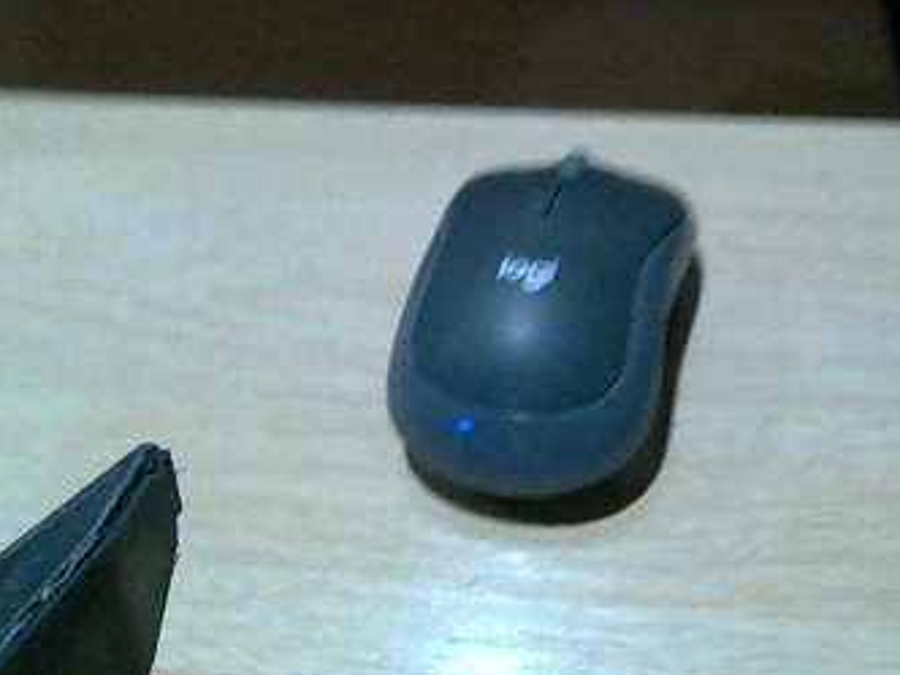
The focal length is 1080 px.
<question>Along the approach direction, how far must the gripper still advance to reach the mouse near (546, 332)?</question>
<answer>107 mm from the fingertips.</answer>
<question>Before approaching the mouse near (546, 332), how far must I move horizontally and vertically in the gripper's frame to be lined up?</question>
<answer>The gripper should go 3 mm to the left and 56 mm down.</answer>
